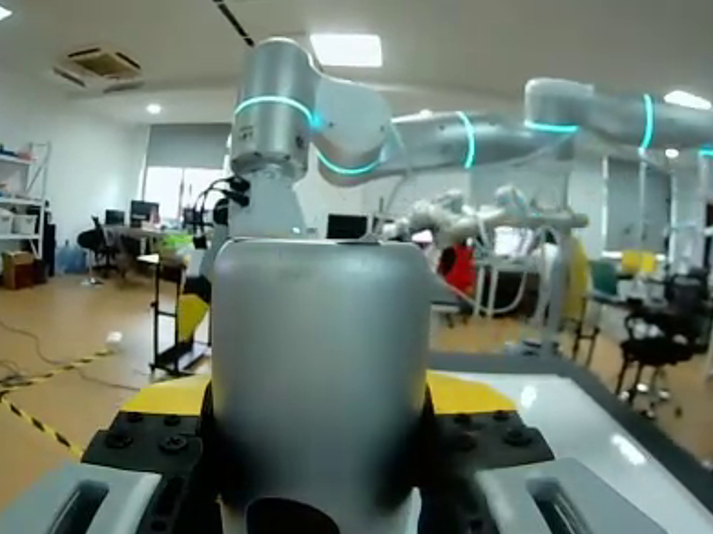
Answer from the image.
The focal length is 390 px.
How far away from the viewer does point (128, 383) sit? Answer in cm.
About 193.2 centimetres
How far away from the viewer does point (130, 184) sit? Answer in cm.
About 529.5 centimetres
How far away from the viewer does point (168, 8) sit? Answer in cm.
About 221.0 centimetres
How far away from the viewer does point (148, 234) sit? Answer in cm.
About 449.3 centimetres
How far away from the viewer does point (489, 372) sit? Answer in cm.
About 75.6 centimetres
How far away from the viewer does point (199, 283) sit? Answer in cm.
About 38.1 centimetres
